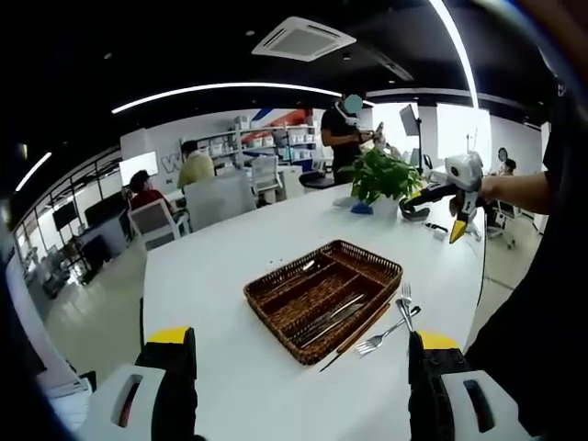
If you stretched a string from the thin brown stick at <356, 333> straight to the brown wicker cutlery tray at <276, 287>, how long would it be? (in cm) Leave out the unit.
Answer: 24.9
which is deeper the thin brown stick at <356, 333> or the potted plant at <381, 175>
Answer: potted plant
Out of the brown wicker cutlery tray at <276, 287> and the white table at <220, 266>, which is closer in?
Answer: brown wicker cutlery tray
